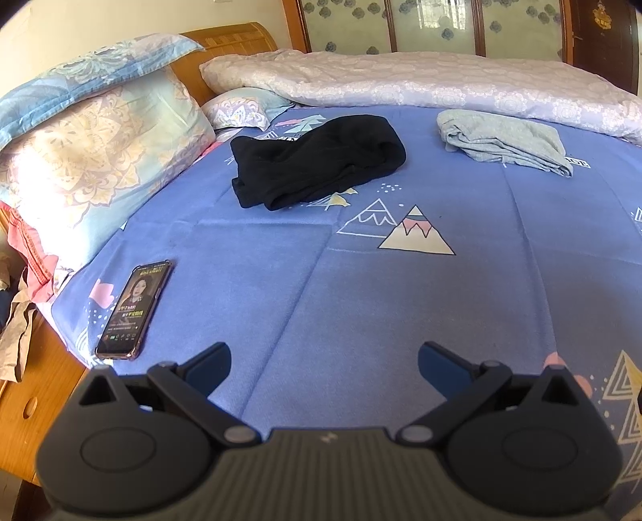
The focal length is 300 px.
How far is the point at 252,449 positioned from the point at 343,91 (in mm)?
1018

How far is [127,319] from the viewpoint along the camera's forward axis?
12.54 inches

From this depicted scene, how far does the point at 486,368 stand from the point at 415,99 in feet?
2.961

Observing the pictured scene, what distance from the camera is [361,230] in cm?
38.3

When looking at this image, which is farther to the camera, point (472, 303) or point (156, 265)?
point (156, 265)

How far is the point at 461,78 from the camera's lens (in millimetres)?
769

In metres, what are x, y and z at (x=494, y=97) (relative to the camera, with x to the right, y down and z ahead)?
(0.481, -0.523, 0.657)

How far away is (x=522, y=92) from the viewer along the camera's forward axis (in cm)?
62.6

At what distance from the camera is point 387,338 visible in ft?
0.853

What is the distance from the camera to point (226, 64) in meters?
0.975

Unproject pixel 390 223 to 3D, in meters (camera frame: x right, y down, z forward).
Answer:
(0.081, -0.072, 0.386)

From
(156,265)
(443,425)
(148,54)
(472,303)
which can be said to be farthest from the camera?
(148,54)

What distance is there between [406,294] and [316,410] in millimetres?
144

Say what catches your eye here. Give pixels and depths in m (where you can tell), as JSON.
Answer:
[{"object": "blue patterned bedsheet", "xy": [321, 289], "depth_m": 0.319}, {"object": "wooden nightstand", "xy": [36, 401]}, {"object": "phone", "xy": [135, 309], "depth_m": 0.330}, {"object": "wooden headboard", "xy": [225, 48], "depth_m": 1.106}, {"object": "rolled pale quilt", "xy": [421, 80], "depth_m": 0.775}]

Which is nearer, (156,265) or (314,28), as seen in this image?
(156,265)

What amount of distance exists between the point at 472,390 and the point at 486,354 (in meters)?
0.185

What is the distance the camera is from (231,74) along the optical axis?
3.130 ft

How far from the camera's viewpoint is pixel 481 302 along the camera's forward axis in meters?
0.270
